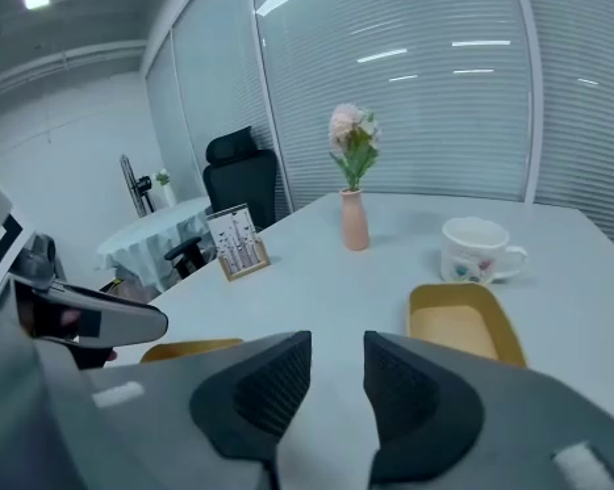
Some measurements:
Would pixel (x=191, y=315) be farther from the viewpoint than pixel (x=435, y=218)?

no

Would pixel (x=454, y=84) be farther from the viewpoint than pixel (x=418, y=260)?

yes

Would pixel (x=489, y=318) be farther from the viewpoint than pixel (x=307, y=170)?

no

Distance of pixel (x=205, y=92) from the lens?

Roughly 45.0 inches.

